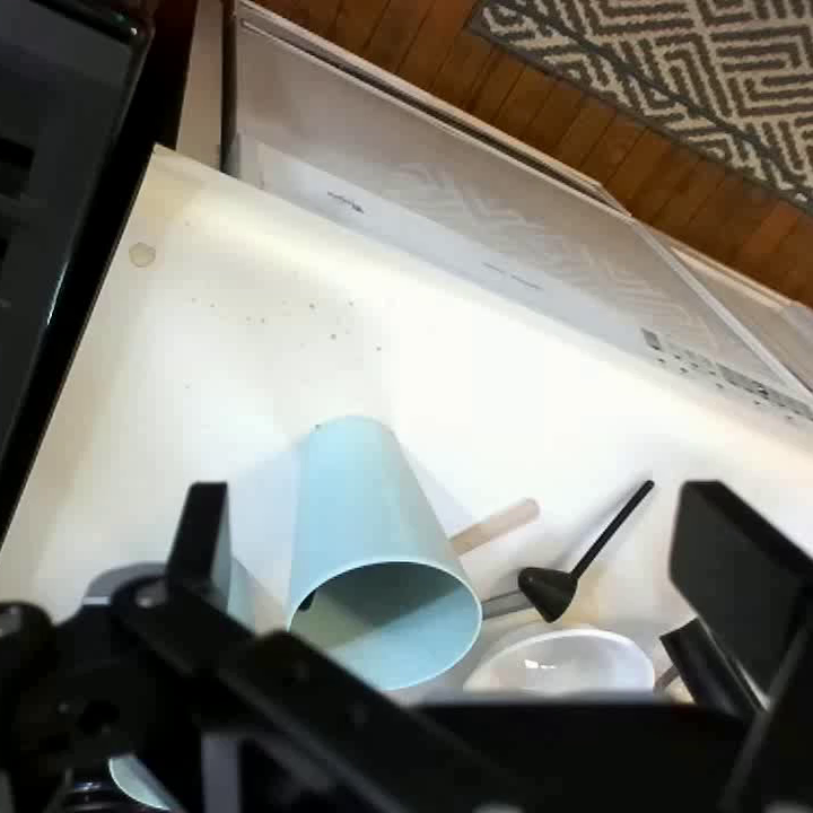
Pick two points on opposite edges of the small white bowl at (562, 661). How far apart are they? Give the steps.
Physical span ≈ 10.9 cm
Edges: (484, 665), (651, 661)
Span in the image = √((651 − 484)² + (665 − 661)²) = 167 px
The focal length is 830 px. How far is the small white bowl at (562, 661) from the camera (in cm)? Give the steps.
Depth = focal length × physical span / span in the image = 830 × 10.9 / 167 = 54.2 cm
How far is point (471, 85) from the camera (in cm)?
126.3
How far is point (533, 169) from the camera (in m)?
1.124
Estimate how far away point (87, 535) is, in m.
0.503
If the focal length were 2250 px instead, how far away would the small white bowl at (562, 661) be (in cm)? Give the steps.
Depth = focal length × physical span / span in the image = 2250 × 10.9 / 167 = 146.9 cm
